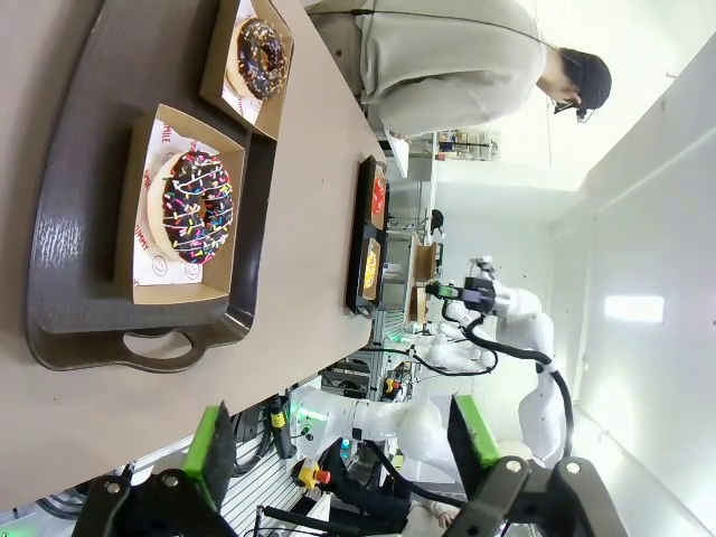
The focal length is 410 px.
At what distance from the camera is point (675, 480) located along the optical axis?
5.377ft

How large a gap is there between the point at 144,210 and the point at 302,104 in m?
0.416

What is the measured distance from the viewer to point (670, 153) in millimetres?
2109

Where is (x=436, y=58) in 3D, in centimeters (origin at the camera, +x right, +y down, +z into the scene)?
(19.2, -48.6, 80.3)

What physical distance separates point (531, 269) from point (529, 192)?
3.082ft

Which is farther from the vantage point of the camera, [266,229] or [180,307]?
[266,229]

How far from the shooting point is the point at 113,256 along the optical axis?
27.2 centimetres

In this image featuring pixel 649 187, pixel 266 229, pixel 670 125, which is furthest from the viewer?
pixel 649 187

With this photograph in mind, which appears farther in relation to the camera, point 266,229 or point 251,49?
point 266,229

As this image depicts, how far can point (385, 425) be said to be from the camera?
106.7 centimetres

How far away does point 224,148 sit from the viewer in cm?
36.1

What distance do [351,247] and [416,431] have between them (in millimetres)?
511

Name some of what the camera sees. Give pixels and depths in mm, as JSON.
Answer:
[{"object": "purple donut", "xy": [196, 207], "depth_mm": 303}]

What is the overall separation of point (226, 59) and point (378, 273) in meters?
0.868

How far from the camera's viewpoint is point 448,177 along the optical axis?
4.429 m

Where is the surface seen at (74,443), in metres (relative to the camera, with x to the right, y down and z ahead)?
(-0.207, 0.125, 0.236)

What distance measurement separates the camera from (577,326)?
3835mm

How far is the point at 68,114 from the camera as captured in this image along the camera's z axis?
0.698 ft
